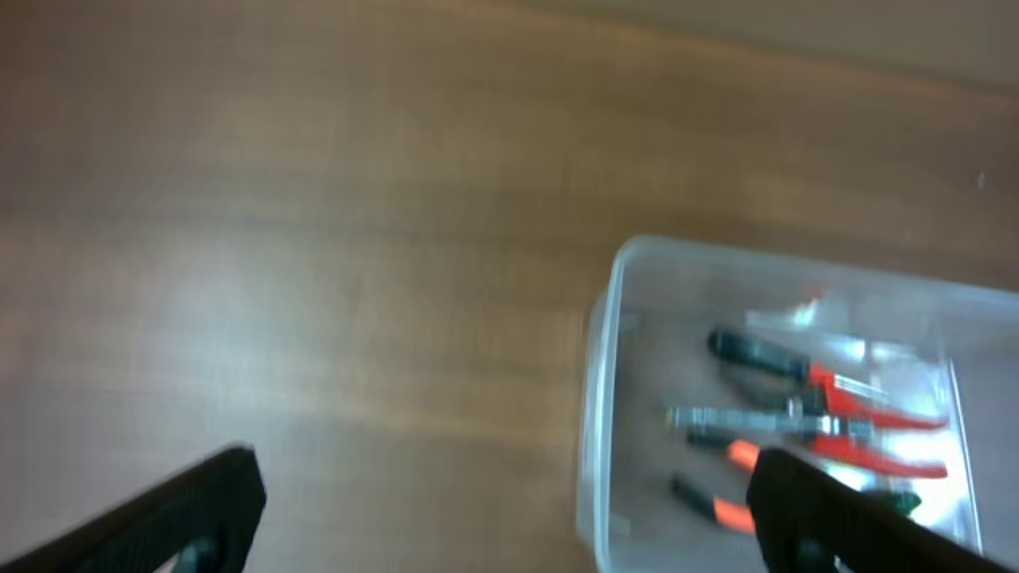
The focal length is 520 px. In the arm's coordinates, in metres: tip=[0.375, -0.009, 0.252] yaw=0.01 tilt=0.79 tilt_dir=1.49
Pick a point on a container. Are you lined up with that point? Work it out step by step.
Container: at (903, 331)
Where the gripper would land if it went straight down: (470, 467)
Error right in the image ≈ 0.325 m
Error up in the image ≈ 0.100 m
Image right, in the arm's axes = (cos(yaw), sin(yaw)) = (cos(0.01), sin(0.01)) = (1.000, 0.010)
Image up, in the arm's axes = (-sin(yaw), cos(yaw)) = (-0.010, 1.000)
Move = error right · image right + error up · image up = 0.325 · (1.000, 0.010) + 0.100 · (-0.010, 1.000) = (0.324, 0.103) m
Target = tip + move = (0.375, -0.009) + (0.324, 0.103) = (0.699, 0.094) m
Length of the move = √(0.324² + 0.103²) = 0.340 m
Lined up (within 0.02 m)? 0.340 ≥ 0.02, so no
